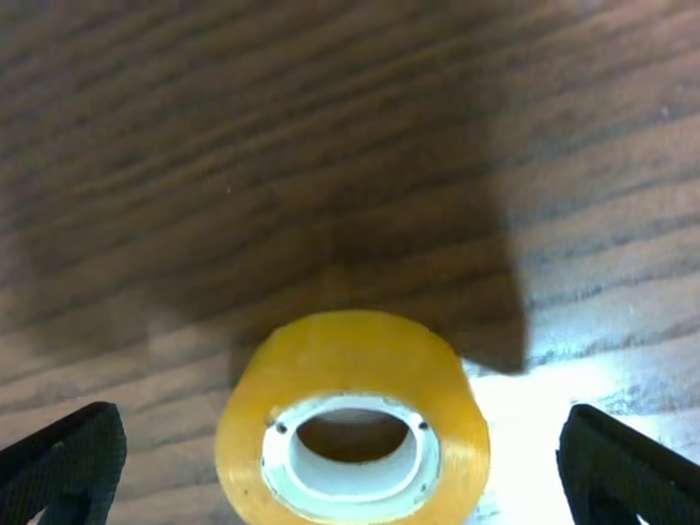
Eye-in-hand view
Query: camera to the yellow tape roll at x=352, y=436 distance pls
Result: 11.4 centimetres.
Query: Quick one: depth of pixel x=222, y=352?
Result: 11.1 centimetres.
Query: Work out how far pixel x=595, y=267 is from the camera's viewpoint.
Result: 10.2 centimetres.
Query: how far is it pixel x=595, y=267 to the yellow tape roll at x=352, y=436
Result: 6.7 centimetres.
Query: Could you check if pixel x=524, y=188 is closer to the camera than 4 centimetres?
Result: No.
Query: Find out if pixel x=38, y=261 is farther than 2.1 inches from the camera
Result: Yes.
